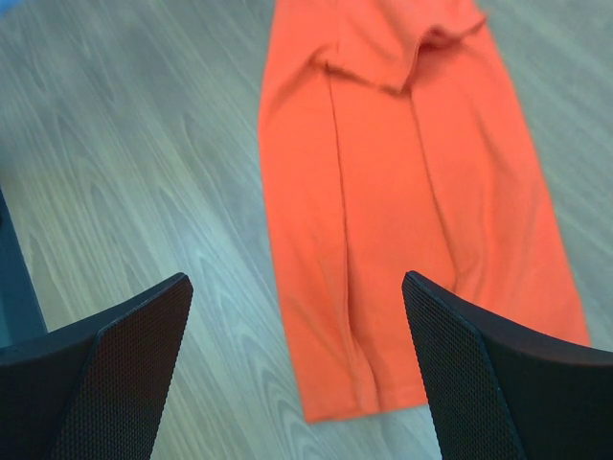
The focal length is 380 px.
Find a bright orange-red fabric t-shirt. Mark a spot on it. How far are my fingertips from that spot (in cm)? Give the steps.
Where the fingertips would meet: at (295, 281), depth ≈ 14.9 cm
Bright orange-red fabric t-shirt: at (400, 168), depth ≈ 36.4 cm
Ahead = object depth - fingertip depth = 36.4 - 14.9 = 21.5 cm
Right of the fingertips ≈ 9.4 cm
Down from the fingertips ≈ -8.1 cm
Distance = √(ahead² + right² + down²) = √(21.5² + 9.4² + (-8.1)²) = 24.8 cm
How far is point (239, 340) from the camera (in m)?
0.352
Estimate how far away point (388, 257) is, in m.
0.343
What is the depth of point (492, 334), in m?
0.083
